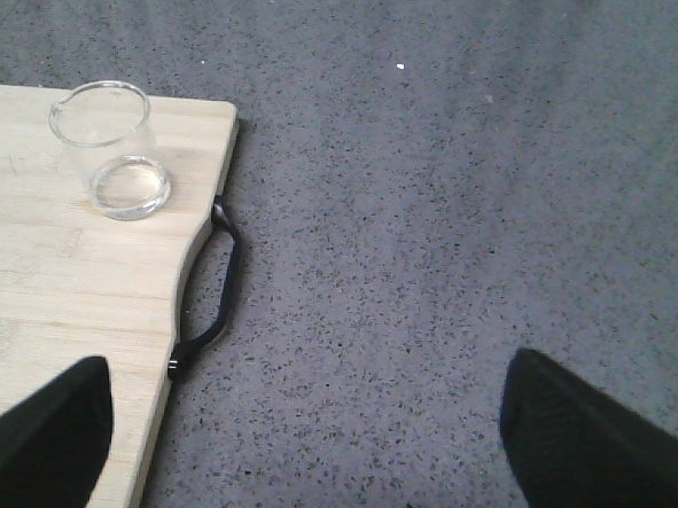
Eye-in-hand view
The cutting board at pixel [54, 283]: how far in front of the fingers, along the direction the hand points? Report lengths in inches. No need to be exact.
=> About 7 in along the axis.
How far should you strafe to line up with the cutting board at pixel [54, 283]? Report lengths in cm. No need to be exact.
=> 13 cm left.
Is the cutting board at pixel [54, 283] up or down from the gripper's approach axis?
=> Shift down.
